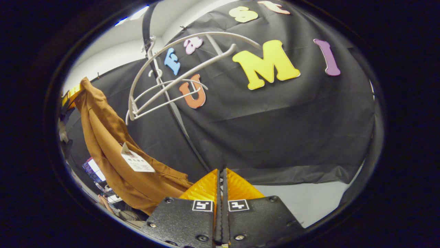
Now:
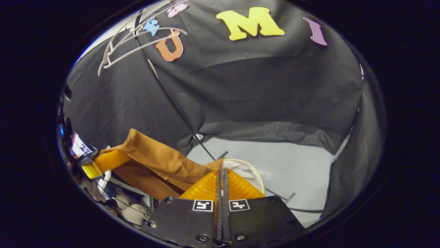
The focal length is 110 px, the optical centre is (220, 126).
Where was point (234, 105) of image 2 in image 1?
[255, 154]
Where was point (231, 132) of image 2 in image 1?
[251, 178]
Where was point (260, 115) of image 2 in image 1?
[280, 162]
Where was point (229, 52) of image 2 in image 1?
[249, 103]
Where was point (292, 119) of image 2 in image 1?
[311, 162]
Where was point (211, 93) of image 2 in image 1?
[233, 143]
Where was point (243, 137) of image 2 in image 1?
[263, 182]
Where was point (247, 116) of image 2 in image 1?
[267, 163]
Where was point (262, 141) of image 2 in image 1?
[281, 185]
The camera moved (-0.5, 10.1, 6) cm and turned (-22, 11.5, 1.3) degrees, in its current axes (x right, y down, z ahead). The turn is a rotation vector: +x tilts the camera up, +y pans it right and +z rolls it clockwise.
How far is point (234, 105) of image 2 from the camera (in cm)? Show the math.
In image 1: (255, 154)
Lens distortion: too large to triangulate
Depth: about 85.7 cm
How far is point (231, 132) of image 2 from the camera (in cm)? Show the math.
In image 1: (251, 178)
Lens distortion: too large to triangulate
Depth: about 108.9 cm
